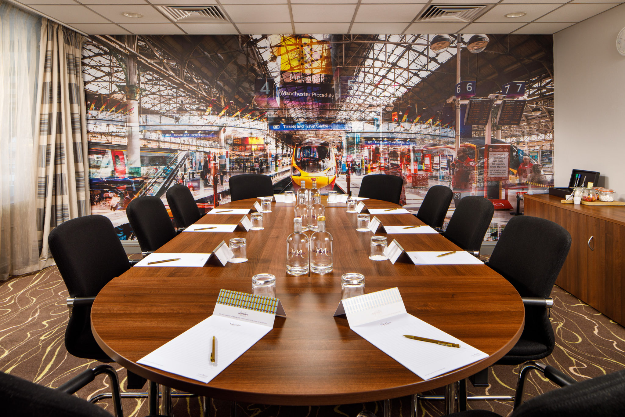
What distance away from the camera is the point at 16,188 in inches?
169

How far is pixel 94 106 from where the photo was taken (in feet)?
17.5

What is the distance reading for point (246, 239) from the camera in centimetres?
241

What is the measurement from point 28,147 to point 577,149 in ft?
22.3

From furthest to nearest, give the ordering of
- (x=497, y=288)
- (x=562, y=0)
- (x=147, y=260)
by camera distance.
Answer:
(x=562, y=0)
(x=147, y=260)
(x=497, y=288)

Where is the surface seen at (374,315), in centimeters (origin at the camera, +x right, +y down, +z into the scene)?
(20, 35, 121)

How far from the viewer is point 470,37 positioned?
5.22m

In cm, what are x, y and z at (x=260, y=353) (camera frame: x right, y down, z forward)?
(-14, 40, 102)

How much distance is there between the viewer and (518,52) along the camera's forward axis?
17.3 ft

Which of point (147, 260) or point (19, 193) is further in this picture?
point (19, 193)

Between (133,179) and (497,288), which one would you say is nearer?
(497,288)

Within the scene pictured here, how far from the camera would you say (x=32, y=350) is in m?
2.67

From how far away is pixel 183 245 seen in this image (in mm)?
2277

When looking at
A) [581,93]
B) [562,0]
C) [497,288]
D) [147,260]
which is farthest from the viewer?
[581,93]

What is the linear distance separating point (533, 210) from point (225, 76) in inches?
173

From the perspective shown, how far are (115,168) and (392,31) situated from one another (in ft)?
14.2

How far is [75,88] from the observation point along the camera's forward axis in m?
5.00

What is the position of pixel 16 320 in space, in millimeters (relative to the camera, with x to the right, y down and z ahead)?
(-2496, 945, 3158)

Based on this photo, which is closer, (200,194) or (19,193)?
(19,193)

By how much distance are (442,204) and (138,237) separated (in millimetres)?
2424

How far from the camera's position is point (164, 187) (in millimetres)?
5520

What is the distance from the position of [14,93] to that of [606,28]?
265 inches

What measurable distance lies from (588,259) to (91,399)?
3.97 m
